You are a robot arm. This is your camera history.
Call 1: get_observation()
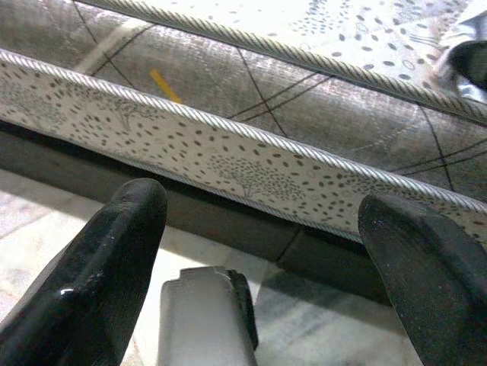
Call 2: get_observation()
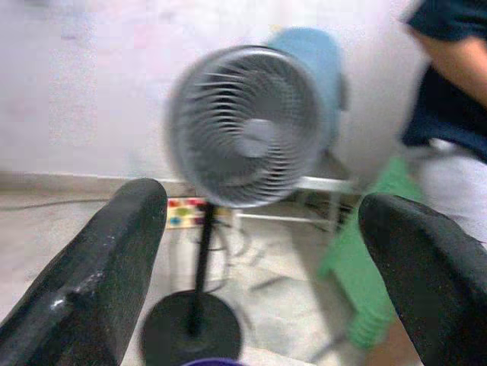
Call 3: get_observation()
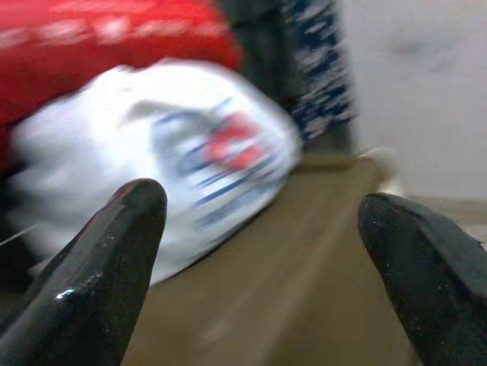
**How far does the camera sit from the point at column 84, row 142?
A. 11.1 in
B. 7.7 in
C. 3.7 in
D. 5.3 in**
A.

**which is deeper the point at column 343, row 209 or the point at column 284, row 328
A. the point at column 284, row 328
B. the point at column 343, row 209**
B.

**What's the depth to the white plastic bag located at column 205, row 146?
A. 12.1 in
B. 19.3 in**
A.

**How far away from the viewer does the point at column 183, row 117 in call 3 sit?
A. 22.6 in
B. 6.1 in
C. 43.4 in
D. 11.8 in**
D.

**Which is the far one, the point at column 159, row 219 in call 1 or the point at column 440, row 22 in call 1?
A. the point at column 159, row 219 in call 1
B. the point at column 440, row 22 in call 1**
B.

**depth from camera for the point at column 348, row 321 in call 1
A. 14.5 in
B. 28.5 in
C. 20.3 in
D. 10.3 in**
C.

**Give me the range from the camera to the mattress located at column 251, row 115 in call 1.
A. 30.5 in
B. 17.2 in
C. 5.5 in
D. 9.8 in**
D.

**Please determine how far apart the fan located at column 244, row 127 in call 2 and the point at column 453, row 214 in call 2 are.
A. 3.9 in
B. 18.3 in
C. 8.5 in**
B.

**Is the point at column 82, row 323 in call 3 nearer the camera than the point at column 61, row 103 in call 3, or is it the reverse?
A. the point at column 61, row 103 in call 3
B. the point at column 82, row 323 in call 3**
B.

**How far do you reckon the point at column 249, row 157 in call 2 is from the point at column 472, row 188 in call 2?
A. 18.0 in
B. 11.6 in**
A.

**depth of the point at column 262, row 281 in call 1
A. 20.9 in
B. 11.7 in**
A.

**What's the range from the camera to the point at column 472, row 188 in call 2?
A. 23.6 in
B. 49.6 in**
A.

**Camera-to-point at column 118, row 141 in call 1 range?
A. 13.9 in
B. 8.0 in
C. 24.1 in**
A.

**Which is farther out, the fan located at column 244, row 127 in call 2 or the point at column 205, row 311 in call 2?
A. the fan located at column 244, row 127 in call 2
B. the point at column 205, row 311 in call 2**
B.

